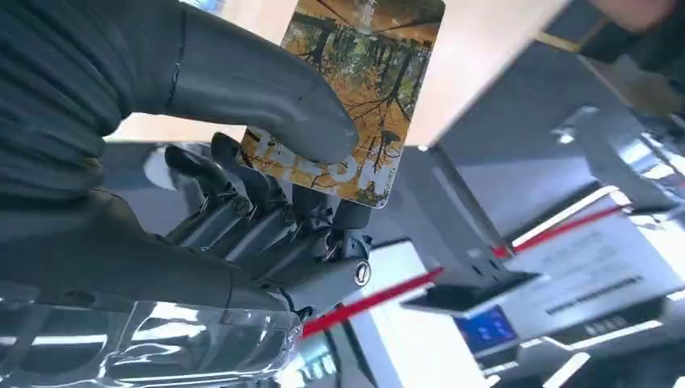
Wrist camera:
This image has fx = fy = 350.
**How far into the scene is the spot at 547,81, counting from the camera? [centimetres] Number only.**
234.8

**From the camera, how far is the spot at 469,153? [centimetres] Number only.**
282.2

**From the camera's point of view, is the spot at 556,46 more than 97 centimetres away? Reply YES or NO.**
YES

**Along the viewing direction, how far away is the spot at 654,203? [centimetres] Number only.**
261.2

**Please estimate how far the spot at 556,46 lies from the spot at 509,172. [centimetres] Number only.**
179.3

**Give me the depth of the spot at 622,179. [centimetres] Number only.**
279.1

